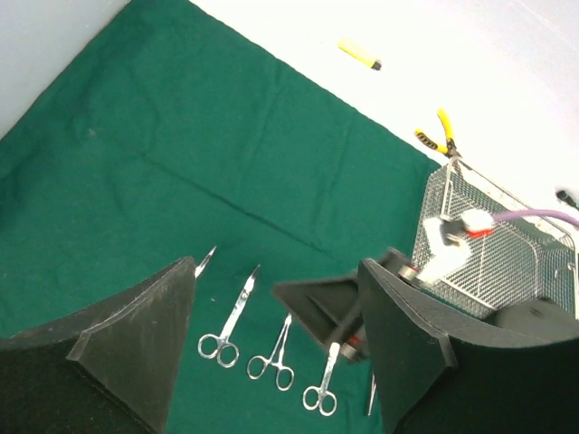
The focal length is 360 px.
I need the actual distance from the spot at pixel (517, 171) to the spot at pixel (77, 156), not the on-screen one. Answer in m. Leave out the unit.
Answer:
0.896
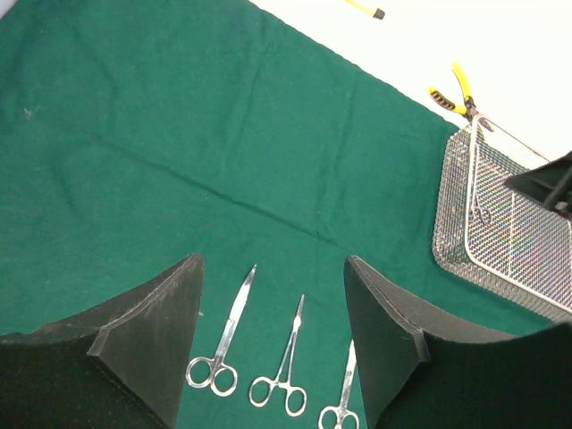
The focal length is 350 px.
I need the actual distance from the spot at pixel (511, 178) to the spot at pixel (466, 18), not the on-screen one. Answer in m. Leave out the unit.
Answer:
0.435
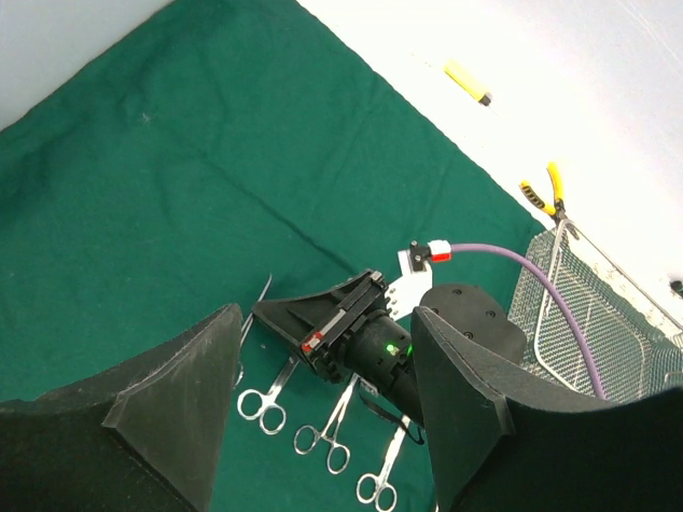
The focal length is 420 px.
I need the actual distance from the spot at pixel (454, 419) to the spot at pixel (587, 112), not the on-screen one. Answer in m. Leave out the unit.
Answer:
0.746
